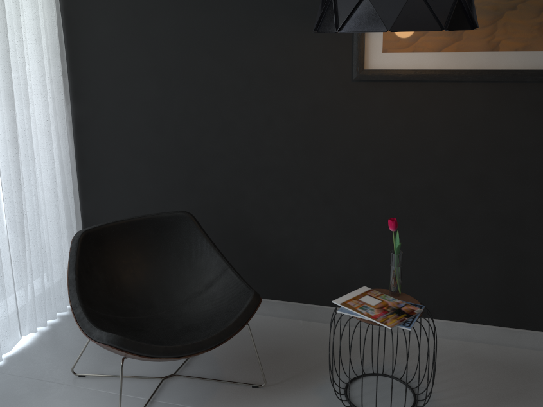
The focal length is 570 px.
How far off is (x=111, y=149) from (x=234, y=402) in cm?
156

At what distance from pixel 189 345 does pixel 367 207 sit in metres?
1.18

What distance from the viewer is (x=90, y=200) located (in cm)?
337

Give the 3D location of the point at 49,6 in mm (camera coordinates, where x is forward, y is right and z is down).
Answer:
(2914, -1176, -1044)

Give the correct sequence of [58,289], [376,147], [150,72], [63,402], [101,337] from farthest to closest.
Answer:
1. [58,289]
2. [150,72]
3. [376,147]
4. [63,402]
5. [101,337]

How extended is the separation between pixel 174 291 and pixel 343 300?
0.84 metres

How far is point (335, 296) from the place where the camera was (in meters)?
3.13

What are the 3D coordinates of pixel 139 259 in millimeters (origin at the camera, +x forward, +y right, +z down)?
(2810, -654, 273)

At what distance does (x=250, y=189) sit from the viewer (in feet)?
10.1

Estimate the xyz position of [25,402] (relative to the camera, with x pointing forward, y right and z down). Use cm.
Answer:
(254, -109, 88)

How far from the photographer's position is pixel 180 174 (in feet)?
10.4

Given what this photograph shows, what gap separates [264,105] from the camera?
2.91m

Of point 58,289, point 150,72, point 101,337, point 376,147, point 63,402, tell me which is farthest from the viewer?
point 58,289

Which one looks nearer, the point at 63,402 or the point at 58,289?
the point at 63,402

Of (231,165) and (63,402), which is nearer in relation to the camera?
(63,402)

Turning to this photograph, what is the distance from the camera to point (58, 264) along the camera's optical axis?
322cm

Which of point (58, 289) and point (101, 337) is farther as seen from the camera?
point (58, 289)

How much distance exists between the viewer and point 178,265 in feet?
9.34

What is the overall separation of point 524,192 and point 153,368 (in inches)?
77.3

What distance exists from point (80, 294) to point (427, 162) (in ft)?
5.67

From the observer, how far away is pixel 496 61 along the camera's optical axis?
257 centimetres

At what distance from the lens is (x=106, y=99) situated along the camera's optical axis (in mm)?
3142

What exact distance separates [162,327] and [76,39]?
5.45ft
